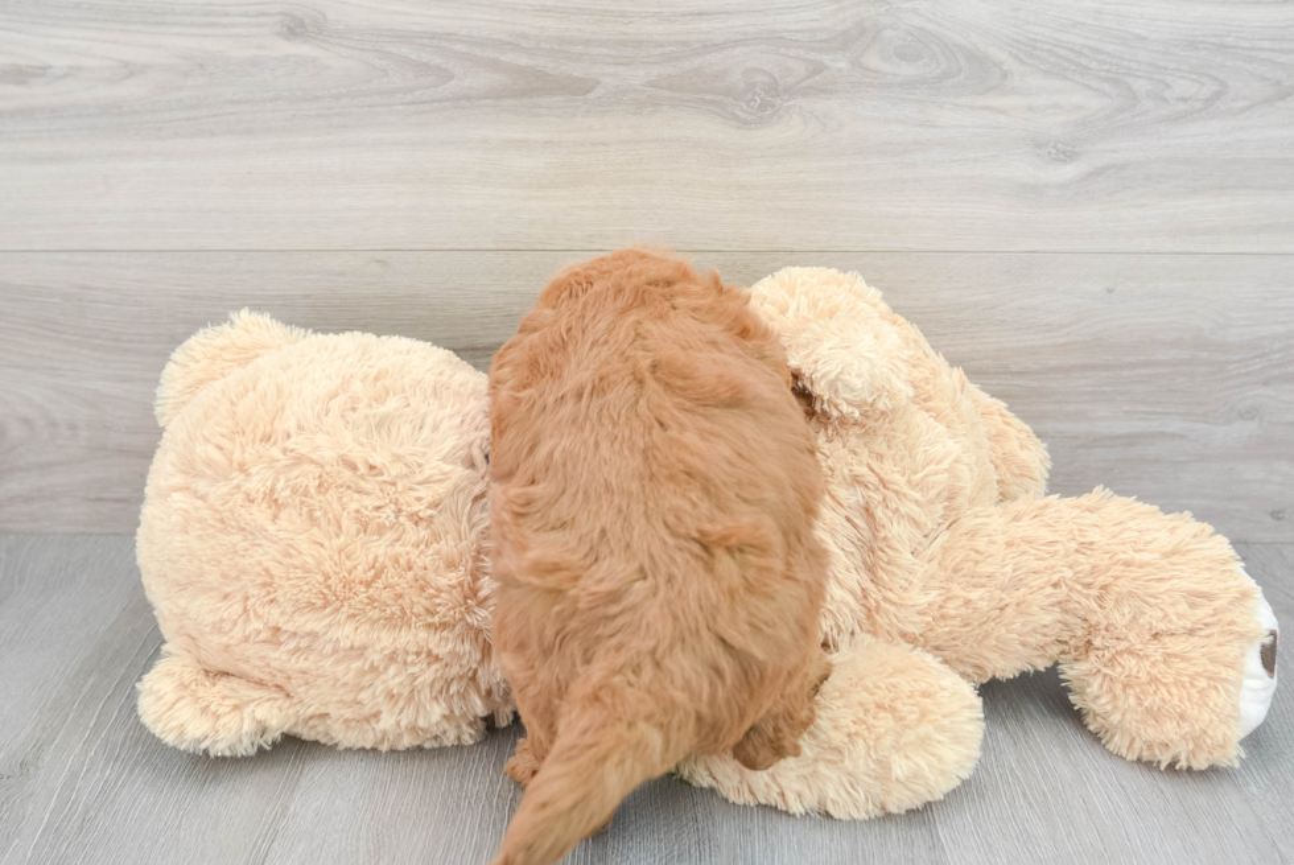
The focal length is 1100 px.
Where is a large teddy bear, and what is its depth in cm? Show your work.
Location: (907, 530)
Opposite edges: (139, 530), (1272, 617)
Span in the image = sqrt((1272 - 139)^2 + (617 - 530)^2) = 1136 px
Actual span: about 80.0 cm
Distance = focal length * actual span / span in the image = 1100 * 80.0 / 1136 = 77.5 cm
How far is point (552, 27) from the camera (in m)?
0.895
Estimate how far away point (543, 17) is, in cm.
89.3
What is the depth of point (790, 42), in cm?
89.5
